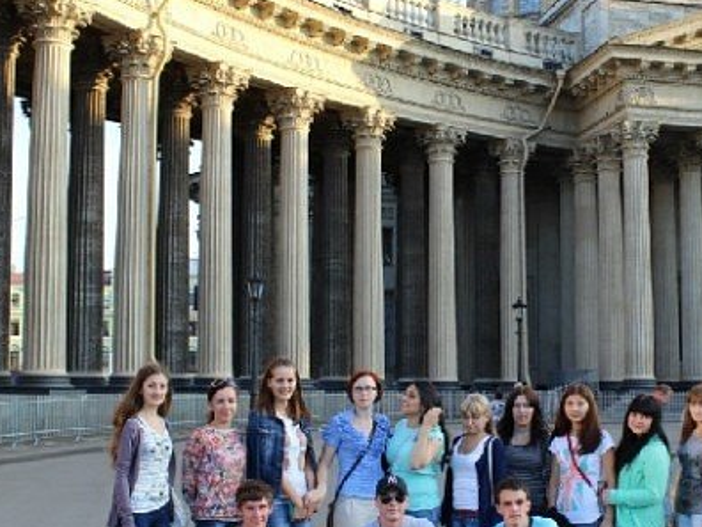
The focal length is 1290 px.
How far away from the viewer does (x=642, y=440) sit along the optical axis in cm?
813

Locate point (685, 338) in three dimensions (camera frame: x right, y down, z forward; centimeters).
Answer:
(1079, 241, 4081)

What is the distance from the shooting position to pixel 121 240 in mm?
29435

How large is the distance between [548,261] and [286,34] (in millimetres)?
15129

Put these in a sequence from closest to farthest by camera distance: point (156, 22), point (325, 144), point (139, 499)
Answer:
point (139, 499) < point (156, 22) < point (325, 144)

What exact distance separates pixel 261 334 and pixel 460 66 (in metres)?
10.0

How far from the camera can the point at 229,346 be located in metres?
32.9

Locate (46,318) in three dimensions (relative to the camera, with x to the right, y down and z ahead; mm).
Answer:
(-6113, 1115, 26649)

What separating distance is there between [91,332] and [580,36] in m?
20.8

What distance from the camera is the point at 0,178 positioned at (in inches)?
1077

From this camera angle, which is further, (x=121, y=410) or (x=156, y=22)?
(x=156, y=22)

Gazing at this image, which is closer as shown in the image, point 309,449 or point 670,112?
point 309,449

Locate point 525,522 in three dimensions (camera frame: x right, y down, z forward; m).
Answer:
(1.03, 1.53, 7.52)

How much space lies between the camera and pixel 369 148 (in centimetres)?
3712

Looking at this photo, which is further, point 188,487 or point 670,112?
point 670,112

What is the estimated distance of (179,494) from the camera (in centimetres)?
825

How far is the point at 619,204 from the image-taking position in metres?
40.7

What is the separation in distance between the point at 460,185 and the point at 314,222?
591 centimetres

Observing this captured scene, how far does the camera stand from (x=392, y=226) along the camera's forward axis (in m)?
55.0

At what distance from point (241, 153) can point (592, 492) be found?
32.3m

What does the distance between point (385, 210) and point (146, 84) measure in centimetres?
2605

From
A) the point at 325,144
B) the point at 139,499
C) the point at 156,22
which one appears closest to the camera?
the point at 139,499

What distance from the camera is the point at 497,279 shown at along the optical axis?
42.8 m
